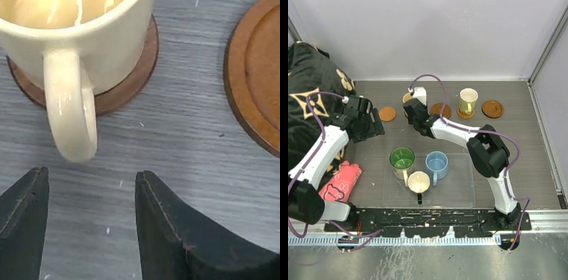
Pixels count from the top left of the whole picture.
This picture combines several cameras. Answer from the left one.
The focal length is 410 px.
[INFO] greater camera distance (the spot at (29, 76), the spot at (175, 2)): spot at (175, 2)
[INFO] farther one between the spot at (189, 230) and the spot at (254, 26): spot at (254, 26)
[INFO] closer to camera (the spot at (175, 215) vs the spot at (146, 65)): spot at (175, 215)
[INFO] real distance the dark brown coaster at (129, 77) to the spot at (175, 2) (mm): 57
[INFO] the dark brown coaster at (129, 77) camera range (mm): 234
